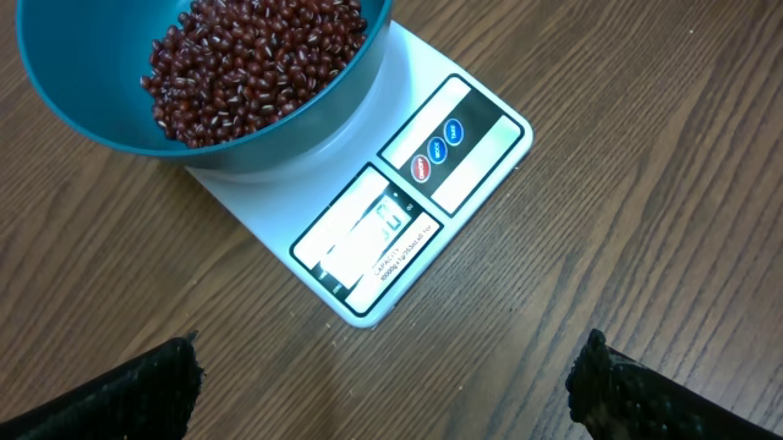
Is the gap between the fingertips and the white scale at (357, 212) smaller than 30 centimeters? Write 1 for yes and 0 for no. 1
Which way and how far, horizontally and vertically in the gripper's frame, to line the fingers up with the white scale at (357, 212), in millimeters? You'd move 19 millimeters to the left and 20 millimeters down.
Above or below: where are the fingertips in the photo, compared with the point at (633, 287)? In the photo, the fingertips are below the point at (633, 287).
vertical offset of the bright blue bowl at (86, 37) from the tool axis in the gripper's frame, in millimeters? The gripper should go 68 millimeters up.
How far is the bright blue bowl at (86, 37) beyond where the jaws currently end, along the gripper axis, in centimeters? Still 14.4 centimeters.
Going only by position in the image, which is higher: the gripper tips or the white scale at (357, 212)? The white scale at (357, 212) is higher in the image.
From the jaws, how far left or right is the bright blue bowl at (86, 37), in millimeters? It's 152 millimeters to the left.
